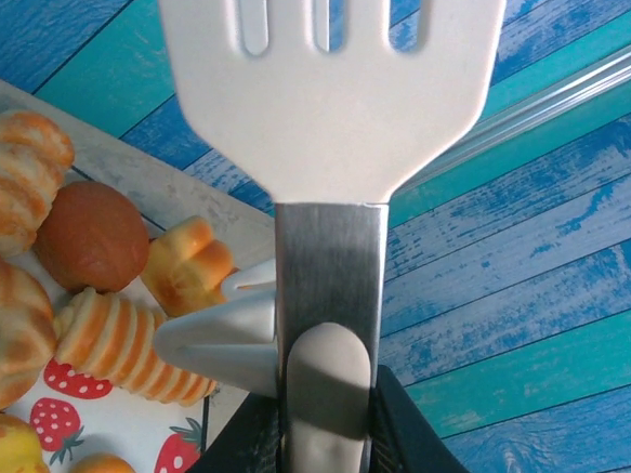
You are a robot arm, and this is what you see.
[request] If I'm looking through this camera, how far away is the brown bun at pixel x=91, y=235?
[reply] about 31.8cm
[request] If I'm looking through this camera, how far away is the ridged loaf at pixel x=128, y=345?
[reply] about 30.7cm
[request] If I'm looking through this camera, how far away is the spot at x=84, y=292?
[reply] about 30.8cm
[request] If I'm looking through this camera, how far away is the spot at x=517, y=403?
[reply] about 54.8cm
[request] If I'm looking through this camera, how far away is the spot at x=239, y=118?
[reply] about 6.8cm
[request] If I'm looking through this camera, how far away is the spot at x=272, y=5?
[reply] about 6.5cm
